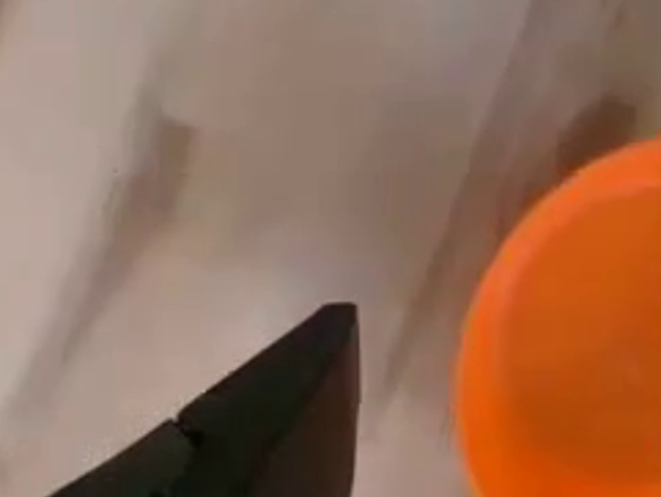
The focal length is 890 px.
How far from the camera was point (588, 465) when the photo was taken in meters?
0.24

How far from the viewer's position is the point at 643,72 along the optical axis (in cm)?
23.4

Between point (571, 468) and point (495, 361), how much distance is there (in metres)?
0.04

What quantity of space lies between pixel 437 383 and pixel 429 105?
0.08m

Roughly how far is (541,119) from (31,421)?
160 millimetres

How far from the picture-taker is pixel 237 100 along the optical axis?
0.24m

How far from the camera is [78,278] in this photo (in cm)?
24.8

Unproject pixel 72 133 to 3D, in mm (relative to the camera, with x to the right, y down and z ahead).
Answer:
(-67, -31, 242)

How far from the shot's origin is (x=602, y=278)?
0.783 feet

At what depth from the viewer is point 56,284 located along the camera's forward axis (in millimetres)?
248

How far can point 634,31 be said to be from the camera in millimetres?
232

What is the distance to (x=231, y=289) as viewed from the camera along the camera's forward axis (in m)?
0.25

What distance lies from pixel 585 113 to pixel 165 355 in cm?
13.2

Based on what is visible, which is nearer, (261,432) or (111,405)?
(261,432)

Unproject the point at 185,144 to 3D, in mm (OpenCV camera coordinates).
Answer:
(-38, -28, 241)

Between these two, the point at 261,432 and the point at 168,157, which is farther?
the point at 168,157

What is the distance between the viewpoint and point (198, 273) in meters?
0.25

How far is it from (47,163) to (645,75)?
0.532ft

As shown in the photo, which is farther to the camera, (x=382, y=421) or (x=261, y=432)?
(x=382, y=421)

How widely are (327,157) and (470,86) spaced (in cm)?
4.3

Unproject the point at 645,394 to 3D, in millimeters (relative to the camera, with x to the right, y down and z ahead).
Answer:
(89, 41, 244)
